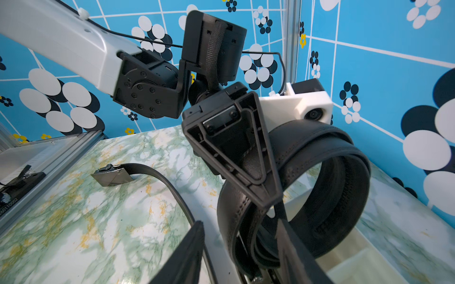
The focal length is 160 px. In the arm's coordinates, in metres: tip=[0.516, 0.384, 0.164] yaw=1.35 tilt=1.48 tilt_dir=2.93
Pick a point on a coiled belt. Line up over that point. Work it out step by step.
Coiled belt: pixel (320, 152)
Spot straight below the gripper: below the picture
Error right in the picture ≈ 0.055 m
Error up in the picture ≈ 0.029 m
Picture right, in the arm's axes = (cos(yaw), sin(yaw)) = (cos(1.35), sin(1.35)) = (0.219, 0.976)
Picture up, in the arm's axes = (-sin(yaw), cos(yaw)) = (-0.976, 0.219)
Move = error right · picture right + error up · picture up = 0.055 · (0.219, 0.976) + 0.029 · (-0.976, 0.219) = (-0.016, 0.060) m
Target = tip + move = (0.516, 0.384) + (-0.016, 0.060) = (0.500, 0.444) m
Length of the move = √((-0.016)² + 0.060²) = 0.062 m
Lined up to begin with (within 0.02 m)? 0.062 ≥ 0.02, so no
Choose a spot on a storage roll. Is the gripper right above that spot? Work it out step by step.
Storage roll: pixel (357, 258)
Spot straight below the gripper: below the picture
Error right in the picture ≈ 0.108 m
Error up in the picture ≈ 0.019 m
Picture right, in the arm's axes = (cos(yaw), sin(yaw)) = (cos(1.35), sin(1.35)) = (0.219, 0.976)
Picture up, in the arm's axes = (-sin(yaw), cos(yaw)) = (-0.976, 0.219)
Move = error right · picture right + error up · picture up = 0.108 · (0.219, 0.976) + 0.019 · (-0.976, 0.219) = (0.005, 0.110) m
Target = tip + move = (0.516, 0.384) + (0.005, 0.110) = (0.521, 0.494) m
Length of the move = √(0.005² + 0.110²) = 0.110 m
Lined up (within 0.02 m)? 0.110 ≥ 0.02, so no
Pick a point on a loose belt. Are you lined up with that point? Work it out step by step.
Loose belt: pixel (157, 177)
Spot straight below the gripper: below the picture
Error right in the picture ≈ -0.174 m
Error up in the picture ≈ 0.188 m
Picture right, in the arm's axes = (cos(yaw), sin(yaw)) = (cos(1.35), sin(1.35)) = (0.219, 0.976)
Picture up, in the arm's axes = (-sin(yaw), cos(yaw)) = (-0.976, 0.219)
Move = error right · picture right + error up · picture up = -0.174 · (0.219, 0.976) + 0.188 · (-0.976, 0.219) = (-0.222, -0.129) m
Target = tip + move = (0.516, 0.384) + (-0.222, -0.129) = (0.294, 0.255) m
Length of the move = √((-0.222)² + (-0.129)²) = 0.257 m
Lined up (within 0.02 m)? 0.257 ≥ 0.02, so no
